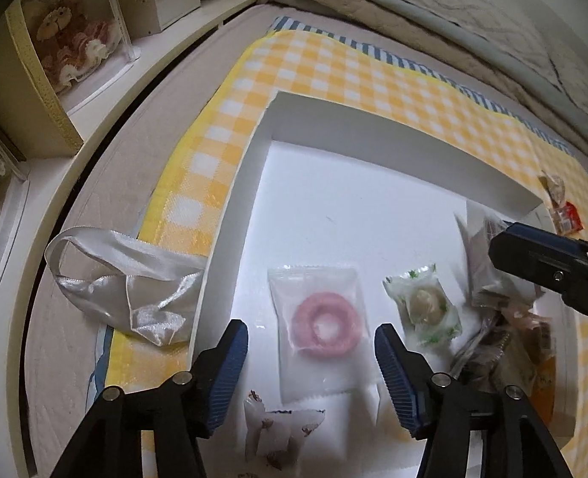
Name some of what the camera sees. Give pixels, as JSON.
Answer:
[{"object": "pink ring biscuit", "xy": [325, 328]}]

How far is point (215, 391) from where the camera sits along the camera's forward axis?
6.8cm

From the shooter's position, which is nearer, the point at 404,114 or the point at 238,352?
the point at 238,352

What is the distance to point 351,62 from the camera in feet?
0.974

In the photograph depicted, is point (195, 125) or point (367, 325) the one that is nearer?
point (367, 325)

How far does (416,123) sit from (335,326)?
9.91 inches

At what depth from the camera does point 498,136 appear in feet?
1.023

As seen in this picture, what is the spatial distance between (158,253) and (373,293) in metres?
0.132

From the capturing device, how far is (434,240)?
0.195 metres

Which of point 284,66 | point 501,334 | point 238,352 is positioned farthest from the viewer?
point 284,66

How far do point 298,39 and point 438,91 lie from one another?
219mm

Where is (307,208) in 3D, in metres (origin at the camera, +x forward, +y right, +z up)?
(0.186, 0.009, 0.021)

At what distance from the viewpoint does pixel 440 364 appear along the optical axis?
0.470 ft

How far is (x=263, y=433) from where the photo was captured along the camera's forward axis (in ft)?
0.362

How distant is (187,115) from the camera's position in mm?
228

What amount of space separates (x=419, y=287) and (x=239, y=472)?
0.519 ft

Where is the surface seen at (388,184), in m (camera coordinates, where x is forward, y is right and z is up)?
(0.212, 0.078, 0.047)

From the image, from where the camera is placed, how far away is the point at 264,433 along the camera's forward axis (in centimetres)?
11.0
